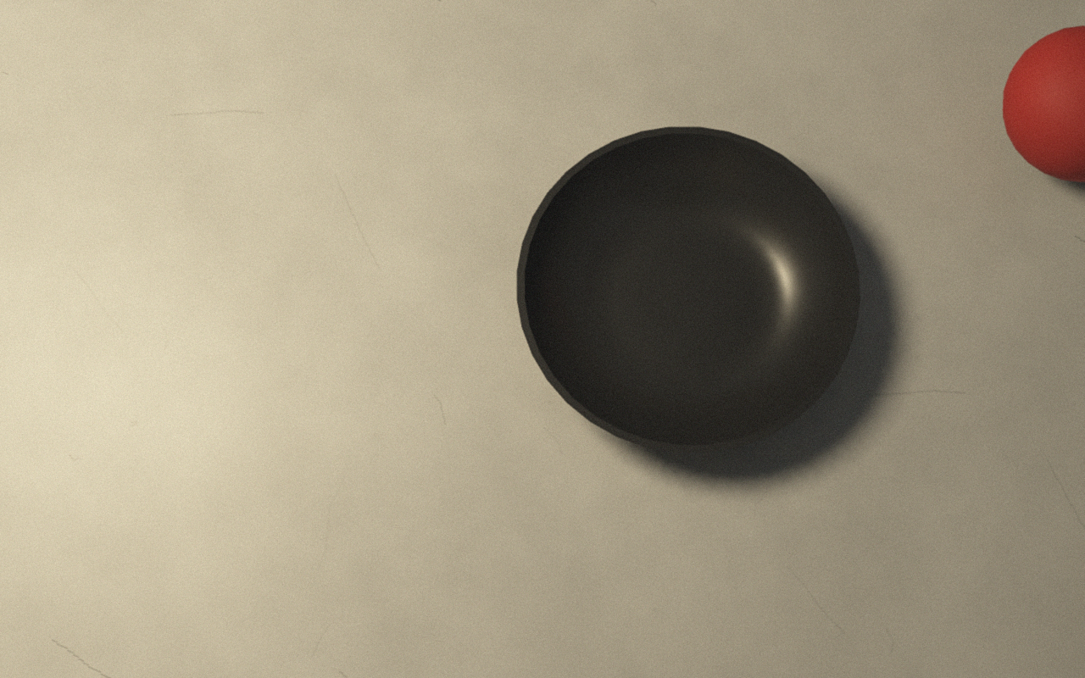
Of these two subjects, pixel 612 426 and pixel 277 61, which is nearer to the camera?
pixel 612 426

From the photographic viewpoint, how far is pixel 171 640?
660 millimetres

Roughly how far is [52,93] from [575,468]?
26.1 cm

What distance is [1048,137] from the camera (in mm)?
673

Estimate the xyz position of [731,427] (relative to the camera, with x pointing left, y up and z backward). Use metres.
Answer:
(-0.070, -0.033, -0.665)

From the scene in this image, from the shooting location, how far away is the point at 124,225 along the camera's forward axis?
0.706 meters

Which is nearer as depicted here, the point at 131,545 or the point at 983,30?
the point at 131,545

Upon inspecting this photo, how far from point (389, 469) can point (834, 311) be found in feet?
0.588

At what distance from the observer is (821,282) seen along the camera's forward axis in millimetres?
684

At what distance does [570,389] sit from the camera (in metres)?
0.664

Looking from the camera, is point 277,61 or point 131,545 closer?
point 131,545

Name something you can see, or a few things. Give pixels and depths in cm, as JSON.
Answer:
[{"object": "bowl", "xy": [687, 289], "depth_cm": 69.4}]

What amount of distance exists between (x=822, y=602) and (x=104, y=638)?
10.49 inches

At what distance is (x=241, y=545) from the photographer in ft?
2.197

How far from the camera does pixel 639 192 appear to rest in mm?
699

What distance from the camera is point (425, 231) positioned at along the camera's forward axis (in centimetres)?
70.5

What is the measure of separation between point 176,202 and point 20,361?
8.6 cm

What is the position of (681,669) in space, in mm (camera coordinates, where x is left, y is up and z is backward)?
(-51, -122, -657)
